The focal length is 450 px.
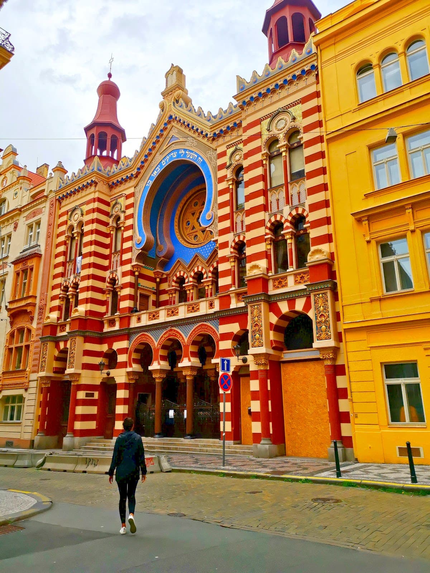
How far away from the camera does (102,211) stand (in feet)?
94.0

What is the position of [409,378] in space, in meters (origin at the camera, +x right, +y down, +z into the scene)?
(6.16, 2.93, 14.23)

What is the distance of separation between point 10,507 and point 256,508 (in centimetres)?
489

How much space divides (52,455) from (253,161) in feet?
49.8

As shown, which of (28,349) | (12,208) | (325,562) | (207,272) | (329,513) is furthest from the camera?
(12,208)

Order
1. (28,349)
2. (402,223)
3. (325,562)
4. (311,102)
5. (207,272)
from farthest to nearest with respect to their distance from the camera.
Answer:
(28,349) > (207,272) > (311,102) > (402,223) > (325,562)

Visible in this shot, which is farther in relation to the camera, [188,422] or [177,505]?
[188,422]

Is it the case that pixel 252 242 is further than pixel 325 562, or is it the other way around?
pixel 252 242

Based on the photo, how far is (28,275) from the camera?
31.6 m

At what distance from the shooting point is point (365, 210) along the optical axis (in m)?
15.8

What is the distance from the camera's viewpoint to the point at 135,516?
8281mm

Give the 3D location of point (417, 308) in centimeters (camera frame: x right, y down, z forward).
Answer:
(643, 69, 1423)

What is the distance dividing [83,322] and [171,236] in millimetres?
7287

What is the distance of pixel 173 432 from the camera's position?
23.3 meters

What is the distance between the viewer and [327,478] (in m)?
11.3

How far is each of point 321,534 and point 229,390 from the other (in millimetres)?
13258

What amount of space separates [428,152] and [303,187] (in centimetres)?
531

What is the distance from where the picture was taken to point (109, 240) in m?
28.4

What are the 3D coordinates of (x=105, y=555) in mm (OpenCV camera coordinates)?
(-1444, 3558, 5930)

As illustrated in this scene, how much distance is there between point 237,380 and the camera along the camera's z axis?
65.7 feet

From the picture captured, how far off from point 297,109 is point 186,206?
32.1 ft

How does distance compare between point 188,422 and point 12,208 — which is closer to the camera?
point 188,422

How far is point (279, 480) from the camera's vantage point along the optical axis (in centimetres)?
1211
